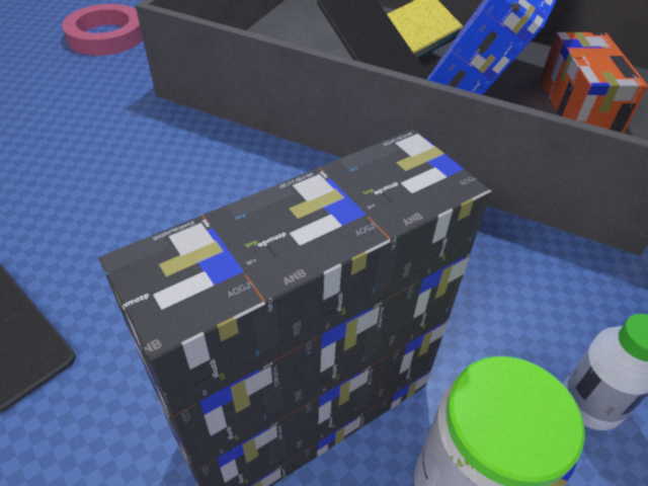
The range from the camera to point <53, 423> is 41.8 centimeters.
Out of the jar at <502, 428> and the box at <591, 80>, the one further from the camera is the box.
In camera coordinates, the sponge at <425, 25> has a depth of 73.2 centimeters.
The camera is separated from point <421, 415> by 43.0 centimeters.
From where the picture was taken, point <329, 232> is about 26.5 centimeters away.
